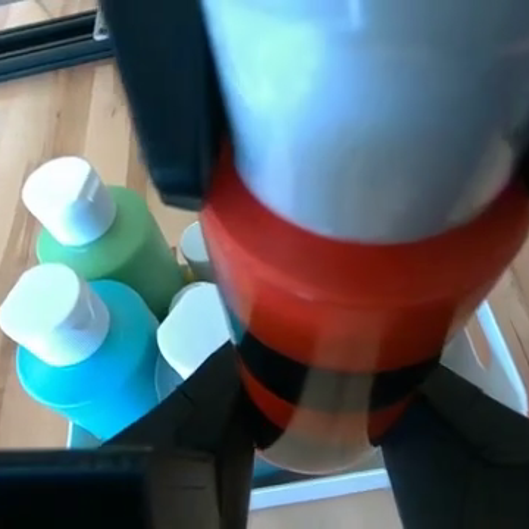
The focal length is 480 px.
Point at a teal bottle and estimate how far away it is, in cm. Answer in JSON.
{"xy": [83, 353], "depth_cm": 15.3}
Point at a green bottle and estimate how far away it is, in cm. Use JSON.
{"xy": [112, 241], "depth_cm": 18.6}
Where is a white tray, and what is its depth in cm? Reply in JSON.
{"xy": [498, 360], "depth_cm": 20.4}
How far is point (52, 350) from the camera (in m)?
0.145
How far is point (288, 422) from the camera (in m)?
0.075
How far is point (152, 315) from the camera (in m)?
0.174
